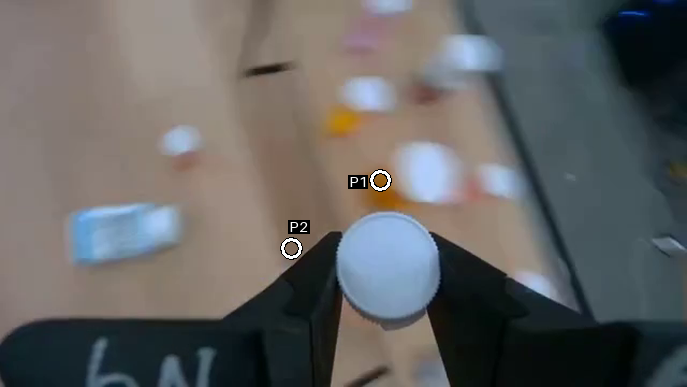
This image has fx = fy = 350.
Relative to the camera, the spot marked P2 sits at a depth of 16.1 inches.
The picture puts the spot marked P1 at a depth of 10.6 inches.
